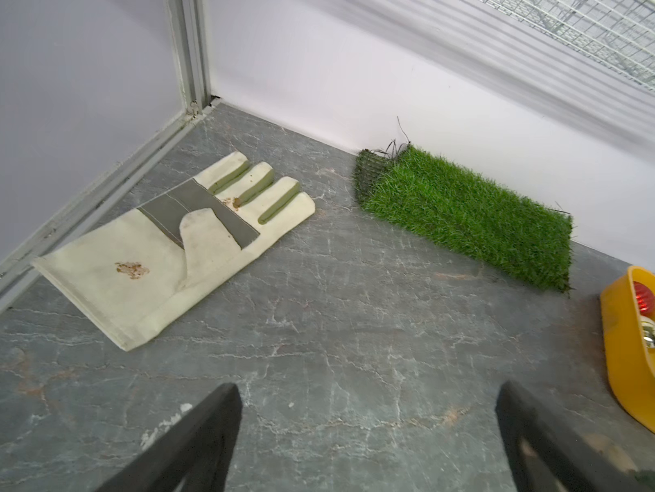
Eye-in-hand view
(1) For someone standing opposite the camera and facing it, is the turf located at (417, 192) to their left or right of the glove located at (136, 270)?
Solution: Left.
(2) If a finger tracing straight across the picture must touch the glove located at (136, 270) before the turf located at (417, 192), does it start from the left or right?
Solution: Left.
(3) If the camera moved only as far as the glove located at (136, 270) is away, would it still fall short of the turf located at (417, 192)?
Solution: Yes.
